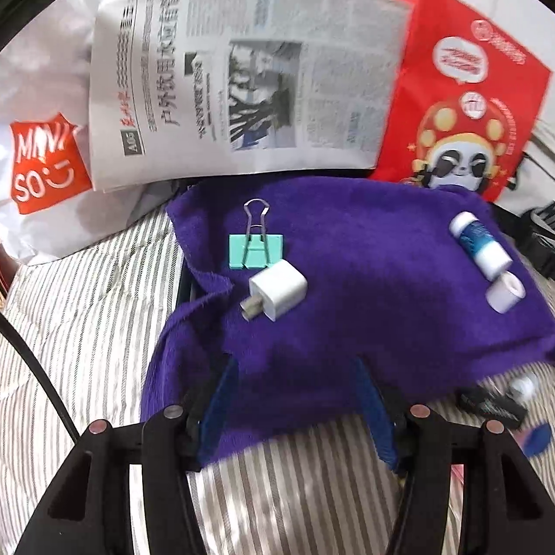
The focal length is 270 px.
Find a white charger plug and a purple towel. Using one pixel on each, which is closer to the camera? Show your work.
White charger plug: at (278, 289), depth ~ 17.1 cm
Purple towel: at (366, 294), depth ~ 20.7 cm
Compare the depths: 17.1 < 20.7
Closer to the camera: white charger plug
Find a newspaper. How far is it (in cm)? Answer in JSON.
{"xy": [239, 85], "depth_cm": 16.6}
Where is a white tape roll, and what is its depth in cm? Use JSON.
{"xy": [506, 291], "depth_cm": 19.4}
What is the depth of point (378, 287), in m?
0.212
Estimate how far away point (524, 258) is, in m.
0.284
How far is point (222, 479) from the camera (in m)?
0.124
